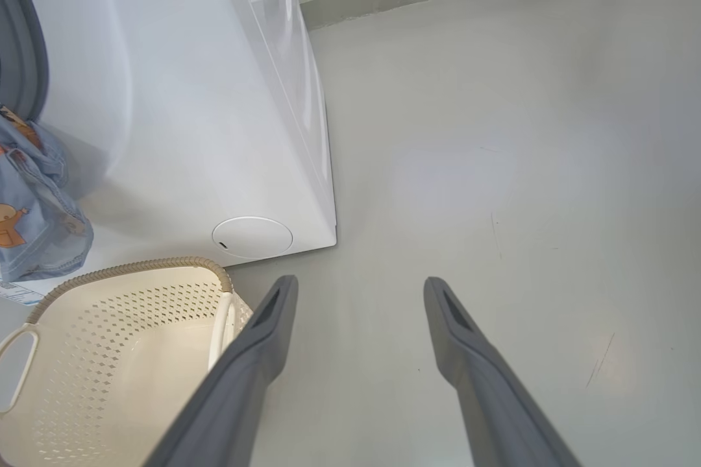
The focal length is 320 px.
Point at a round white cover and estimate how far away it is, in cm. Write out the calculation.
Pixel: (252, 237)
Opposite edges: (212, 238), (293, 238)
Size in pixels = 293 − 212 = 81 px
Actual size ≈ 10.8 cm
Distance = focal length × actual size / size in pixels = 320 × 10.8 / 81 = 42.7 cm
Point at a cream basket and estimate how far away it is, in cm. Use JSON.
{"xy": [110, 336], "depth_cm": 44.3}
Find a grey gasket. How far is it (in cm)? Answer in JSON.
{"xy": [26, 58], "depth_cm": 22.9}
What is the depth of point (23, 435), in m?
0.32
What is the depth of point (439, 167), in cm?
53.0
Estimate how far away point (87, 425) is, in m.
0.39
